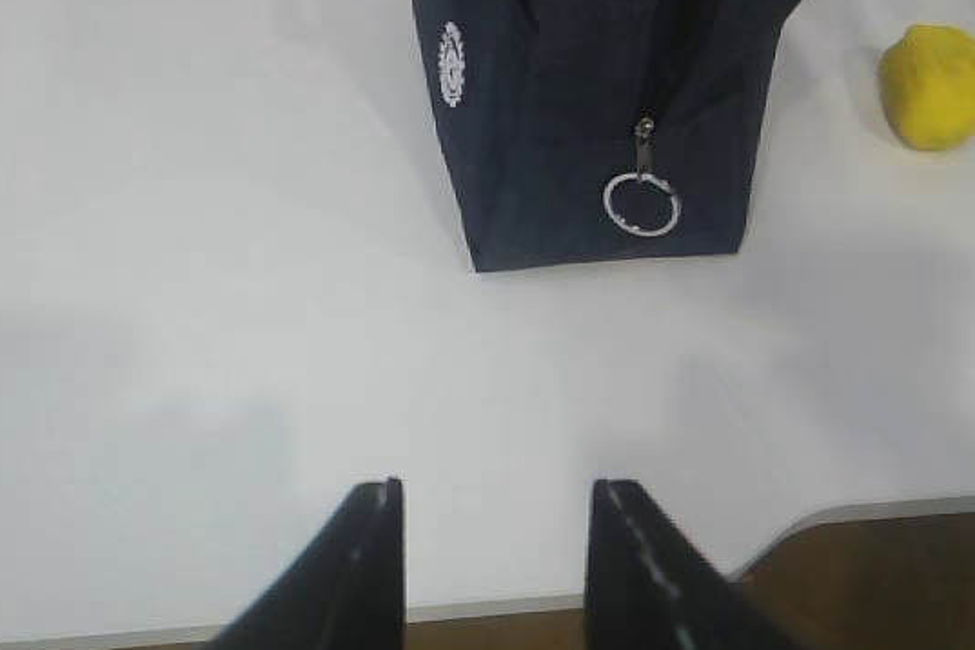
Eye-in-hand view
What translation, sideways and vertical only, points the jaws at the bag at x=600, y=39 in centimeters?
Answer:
3.7 to the right; 5.2 up
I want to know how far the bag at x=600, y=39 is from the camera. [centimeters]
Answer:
30.9
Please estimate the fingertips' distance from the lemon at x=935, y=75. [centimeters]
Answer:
40.6
